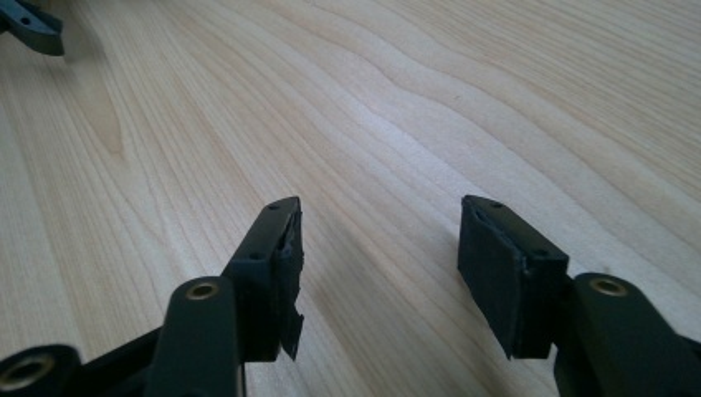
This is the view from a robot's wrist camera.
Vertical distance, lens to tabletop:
11.2 centimetres
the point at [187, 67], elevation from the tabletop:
0.0 centimetres
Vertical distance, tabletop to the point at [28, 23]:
2.4 centimetres
